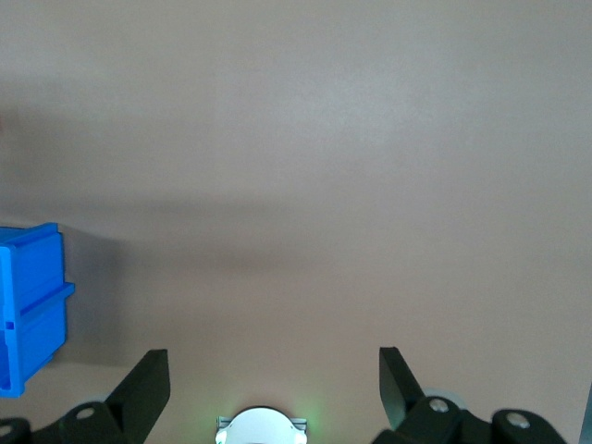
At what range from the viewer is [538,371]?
72.8cm

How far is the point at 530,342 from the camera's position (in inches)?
28.11

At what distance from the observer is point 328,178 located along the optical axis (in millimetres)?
643

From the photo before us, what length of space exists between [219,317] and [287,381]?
19.4 cm

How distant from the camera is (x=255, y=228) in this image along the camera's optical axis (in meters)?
0.662

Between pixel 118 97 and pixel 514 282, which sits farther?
pixel 514 282

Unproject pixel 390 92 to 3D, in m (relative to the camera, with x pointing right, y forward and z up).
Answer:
(0.159, 0.613, 0.224)

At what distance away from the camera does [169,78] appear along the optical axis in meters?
0.606

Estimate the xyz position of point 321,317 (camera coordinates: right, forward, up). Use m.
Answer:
(0.045, 0.701, -0.185)

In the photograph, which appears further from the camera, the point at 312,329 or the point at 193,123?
the point at 312,329

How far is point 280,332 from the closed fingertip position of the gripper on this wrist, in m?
0.566

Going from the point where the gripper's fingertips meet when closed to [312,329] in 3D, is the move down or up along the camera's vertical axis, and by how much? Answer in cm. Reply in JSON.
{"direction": "down", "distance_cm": 15.0}

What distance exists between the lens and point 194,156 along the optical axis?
24.97 inches

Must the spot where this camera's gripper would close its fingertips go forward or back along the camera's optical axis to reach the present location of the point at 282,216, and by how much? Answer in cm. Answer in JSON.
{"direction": "forward", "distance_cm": 49.4}

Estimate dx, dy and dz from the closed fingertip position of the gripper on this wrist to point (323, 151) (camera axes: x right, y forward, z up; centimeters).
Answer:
(5.5, 46.9, 18.7)

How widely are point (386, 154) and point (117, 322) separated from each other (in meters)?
0.607

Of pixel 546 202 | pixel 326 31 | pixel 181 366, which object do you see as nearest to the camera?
pixel 326 31

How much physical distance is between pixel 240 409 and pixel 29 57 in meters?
0.761

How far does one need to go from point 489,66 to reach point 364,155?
25.7 centimetres

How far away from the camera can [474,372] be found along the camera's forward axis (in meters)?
0.728

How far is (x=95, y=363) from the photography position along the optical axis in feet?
2.366

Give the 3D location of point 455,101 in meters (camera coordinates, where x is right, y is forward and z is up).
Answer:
(0.272, 0.616, 0.212)

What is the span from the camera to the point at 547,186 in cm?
64.8

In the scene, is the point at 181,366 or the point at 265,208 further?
the point at 181,366

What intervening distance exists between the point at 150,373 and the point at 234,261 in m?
0.550

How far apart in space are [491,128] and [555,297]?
14.13 inches

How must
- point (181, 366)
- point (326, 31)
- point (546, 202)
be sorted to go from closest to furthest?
1. point (326, 31)
2. point (546, 202)
3. point (181, 366)
